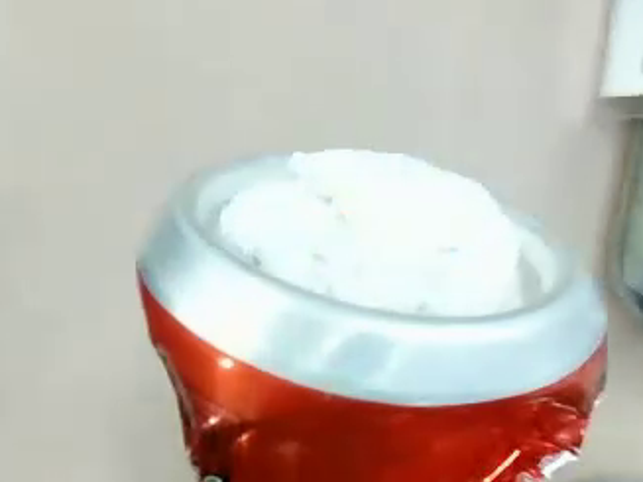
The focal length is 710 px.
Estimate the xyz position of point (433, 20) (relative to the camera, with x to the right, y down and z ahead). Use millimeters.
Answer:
(45, -87, 271)

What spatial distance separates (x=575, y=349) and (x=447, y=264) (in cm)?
2.1

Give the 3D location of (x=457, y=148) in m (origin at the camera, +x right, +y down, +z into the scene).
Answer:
(0.052, -0.036, 0.272)

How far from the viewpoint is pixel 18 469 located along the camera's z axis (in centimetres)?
28.2

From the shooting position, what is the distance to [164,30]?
276 mm

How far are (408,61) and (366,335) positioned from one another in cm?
20.9

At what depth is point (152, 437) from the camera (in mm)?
280

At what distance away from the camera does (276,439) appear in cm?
8.3

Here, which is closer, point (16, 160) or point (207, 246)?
point (207, 246)

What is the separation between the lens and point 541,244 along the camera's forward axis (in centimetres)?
10.0

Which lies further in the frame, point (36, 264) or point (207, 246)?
point (36, 264)

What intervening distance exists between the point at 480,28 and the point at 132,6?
5.48 inches

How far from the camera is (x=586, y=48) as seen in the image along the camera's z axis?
0.882 ft

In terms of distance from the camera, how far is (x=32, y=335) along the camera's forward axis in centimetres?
28.1

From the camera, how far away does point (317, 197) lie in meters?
0.100

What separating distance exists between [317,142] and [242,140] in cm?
2.9

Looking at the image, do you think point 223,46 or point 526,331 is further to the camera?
point 223,46

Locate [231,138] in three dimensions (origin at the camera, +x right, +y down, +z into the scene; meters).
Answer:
(-0.035, -0.040, 0.276)

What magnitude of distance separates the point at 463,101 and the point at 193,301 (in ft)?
0.682

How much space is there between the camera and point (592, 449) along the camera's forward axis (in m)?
0.272

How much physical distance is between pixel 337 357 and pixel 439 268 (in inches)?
0.84
